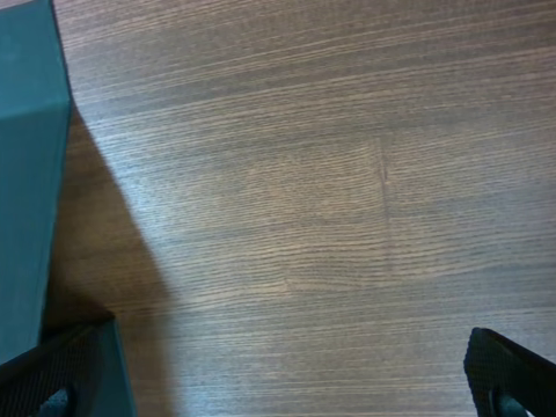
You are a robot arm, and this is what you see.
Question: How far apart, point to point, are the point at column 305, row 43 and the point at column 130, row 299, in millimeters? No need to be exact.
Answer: Around 228 mm

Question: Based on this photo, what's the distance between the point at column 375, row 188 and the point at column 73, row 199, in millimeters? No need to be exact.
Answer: Around 226 mm

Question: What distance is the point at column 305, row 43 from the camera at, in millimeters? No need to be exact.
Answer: Around 258 mm

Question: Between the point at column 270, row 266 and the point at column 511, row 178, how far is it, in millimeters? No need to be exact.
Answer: Around 176 mm

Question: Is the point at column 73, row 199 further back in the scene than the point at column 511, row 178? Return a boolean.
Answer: True

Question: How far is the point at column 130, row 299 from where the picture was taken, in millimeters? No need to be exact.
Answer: Around 289 mm

